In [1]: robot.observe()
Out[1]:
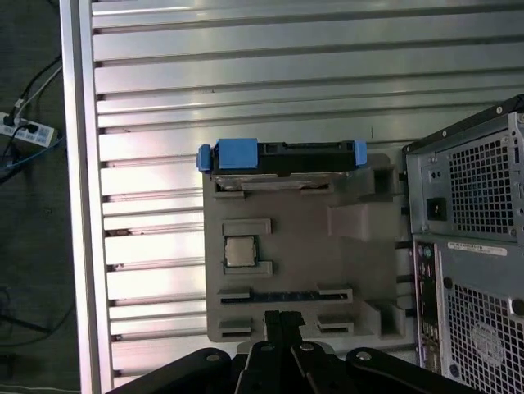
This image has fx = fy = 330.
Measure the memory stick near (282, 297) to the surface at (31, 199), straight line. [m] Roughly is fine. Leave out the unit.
1.22
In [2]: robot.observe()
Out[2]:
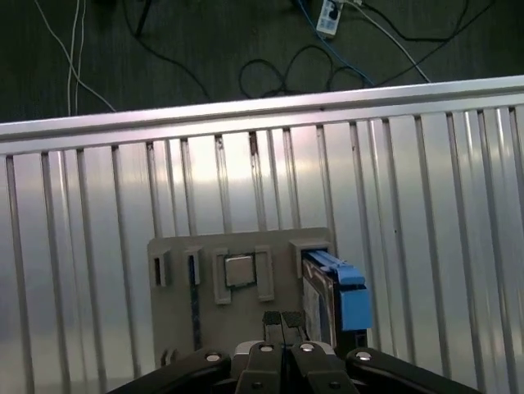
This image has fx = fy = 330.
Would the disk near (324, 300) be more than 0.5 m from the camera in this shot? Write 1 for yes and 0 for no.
0
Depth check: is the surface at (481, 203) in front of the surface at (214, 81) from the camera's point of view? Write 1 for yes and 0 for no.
1
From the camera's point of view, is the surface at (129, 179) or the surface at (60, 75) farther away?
surface at (60, 75)
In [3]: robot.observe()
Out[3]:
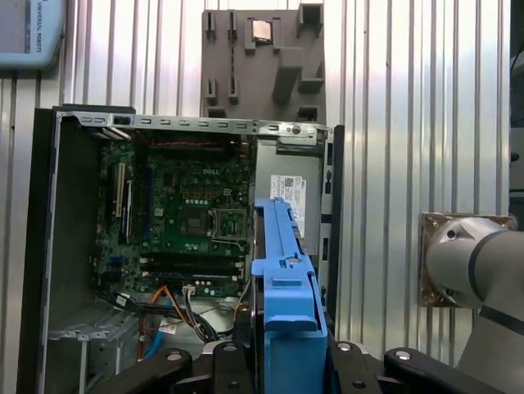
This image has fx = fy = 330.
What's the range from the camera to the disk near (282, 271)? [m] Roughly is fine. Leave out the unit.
0.13
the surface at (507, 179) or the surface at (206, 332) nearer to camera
surface at (206, 332)
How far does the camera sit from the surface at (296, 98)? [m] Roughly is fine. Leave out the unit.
0.55
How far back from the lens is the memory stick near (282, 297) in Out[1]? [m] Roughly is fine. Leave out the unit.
0.36
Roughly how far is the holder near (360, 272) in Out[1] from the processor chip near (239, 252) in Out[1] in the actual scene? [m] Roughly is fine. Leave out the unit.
0.14
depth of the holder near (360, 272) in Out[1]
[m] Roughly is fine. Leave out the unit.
0.37
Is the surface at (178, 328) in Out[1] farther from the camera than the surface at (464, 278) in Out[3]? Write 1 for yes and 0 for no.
0
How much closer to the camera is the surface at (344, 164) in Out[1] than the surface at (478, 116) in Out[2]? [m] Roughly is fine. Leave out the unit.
0.17
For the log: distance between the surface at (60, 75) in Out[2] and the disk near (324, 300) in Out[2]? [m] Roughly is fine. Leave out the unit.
1.37
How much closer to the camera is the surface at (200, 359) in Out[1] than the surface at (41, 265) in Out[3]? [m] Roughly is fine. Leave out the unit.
0.26
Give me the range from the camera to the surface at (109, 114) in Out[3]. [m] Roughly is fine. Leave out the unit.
0.37
